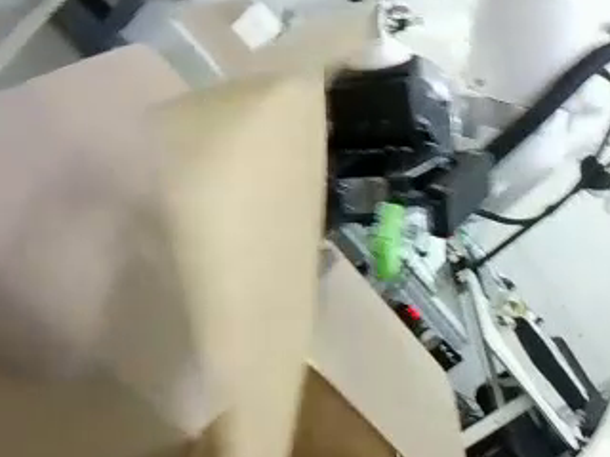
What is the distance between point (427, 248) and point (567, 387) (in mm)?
622

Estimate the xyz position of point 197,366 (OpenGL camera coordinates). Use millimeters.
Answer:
(-70, -89, -438)

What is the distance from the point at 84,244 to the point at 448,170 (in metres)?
0.233

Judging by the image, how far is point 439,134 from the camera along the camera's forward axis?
42.0 cm

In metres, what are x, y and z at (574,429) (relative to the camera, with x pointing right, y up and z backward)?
(0.788, -0.565, -1.835)

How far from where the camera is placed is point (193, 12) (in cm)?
173.8

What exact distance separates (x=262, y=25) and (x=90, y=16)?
1.131 m

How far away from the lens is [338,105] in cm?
41.4

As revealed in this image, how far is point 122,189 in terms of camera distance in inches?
20.00

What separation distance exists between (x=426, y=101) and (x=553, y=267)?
316.7 centimetres

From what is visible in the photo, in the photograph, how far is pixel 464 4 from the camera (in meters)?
2.857

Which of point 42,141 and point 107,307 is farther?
point 42,141

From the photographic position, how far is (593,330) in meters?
3.461

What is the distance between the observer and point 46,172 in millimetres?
438

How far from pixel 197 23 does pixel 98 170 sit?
4.219 ft

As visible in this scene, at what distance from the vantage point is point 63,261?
0.395m

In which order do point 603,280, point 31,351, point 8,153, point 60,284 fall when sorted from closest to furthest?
point 31,351
point 60,284
point 8,153
point 603,280

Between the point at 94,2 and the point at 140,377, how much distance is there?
269.8cm

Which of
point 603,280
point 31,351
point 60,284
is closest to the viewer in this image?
point 31,351

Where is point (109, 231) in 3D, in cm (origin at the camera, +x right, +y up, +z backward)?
(-13.2, -0.1, -45.4)

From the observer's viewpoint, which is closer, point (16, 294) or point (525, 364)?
point (16, 294)

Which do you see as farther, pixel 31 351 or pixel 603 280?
pixel 603 280

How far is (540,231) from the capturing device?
10.756 feet
